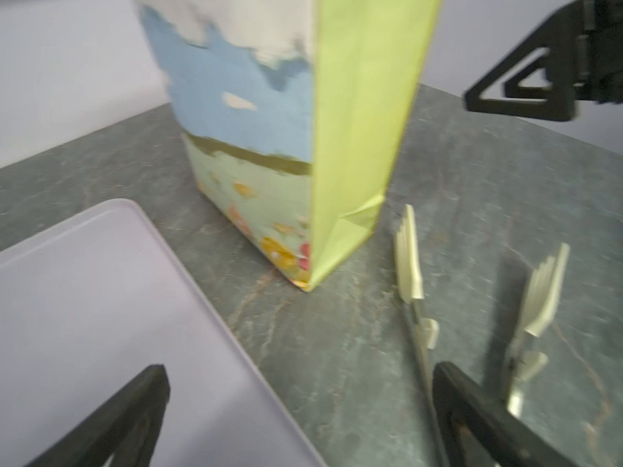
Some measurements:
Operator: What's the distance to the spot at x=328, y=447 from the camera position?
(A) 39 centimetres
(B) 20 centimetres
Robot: (B) 20 centimetres
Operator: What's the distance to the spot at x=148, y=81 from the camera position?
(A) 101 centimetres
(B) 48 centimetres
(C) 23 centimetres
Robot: (B) 48 centimetres
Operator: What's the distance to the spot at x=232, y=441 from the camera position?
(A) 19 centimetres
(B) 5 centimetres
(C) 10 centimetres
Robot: (A) 19 centimetres
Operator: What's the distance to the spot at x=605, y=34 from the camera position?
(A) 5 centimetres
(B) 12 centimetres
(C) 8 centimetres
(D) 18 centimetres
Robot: (D) 18 centimetres
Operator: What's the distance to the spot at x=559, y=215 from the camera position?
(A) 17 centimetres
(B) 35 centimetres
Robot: (B) 35 centimetres
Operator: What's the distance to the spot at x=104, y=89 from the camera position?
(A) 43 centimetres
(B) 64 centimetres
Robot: (A) 43 centimetres
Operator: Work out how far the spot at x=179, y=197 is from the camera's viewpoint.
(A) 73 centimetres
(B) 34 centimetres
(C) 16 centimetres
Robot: (B) 34 centimetres
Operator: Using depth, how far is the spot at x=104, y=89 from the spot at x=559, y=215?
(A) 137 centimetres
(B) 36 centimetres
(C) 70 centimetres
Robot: (C) 70 centimetres
